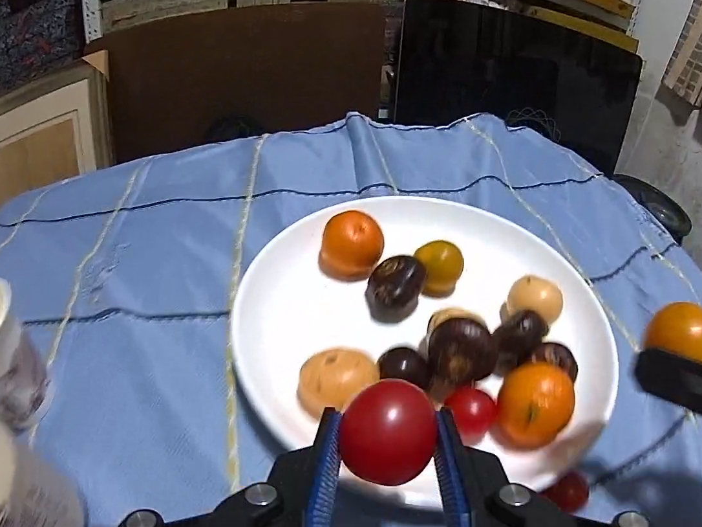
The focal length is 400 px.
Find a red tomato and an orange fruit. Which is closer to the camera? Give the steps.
Red tomato: pixel (390, 432), depth ~ 10.4 cm
Orange fruit: pixel (537, 393), depth ~ 19.7 cm
Compare the depths: 10.4 < 19.7
Answer: red tomato
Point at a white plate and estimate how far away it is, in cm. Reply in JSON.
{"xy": [293, 312], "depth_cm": 26.8}
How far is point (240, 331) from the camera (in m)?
0.22
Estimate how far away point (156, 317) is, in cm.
26.2
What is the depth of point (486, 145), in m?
0.47
